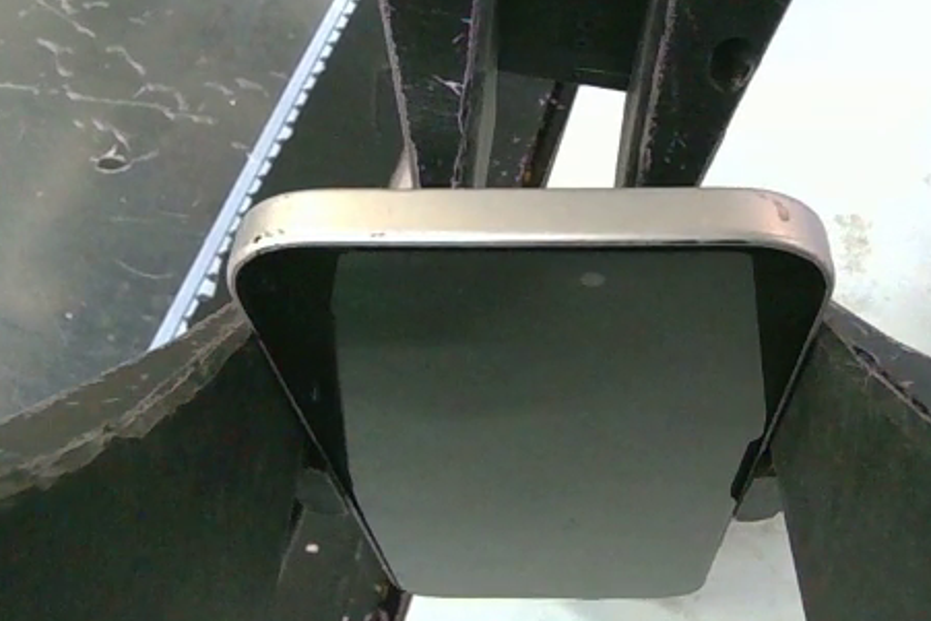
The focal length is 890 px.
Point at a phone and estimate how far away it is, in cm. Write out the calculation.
Pixel: (533, 341)
Edge pixels: (288, 395), (788, 392)
Apparent size = √((788 − 288)² + (395 − 392)²) = 500 px
Physical size ≈ 6.8 cm
Distance from the camera = focal length × physical size ÷ apparent size = 890 × 6.8 ÷ 500 = 12.1 cm
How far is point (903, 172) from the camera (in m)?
0.501
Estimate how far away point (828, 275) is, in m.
0.102
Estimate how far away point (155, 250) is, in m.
0.405
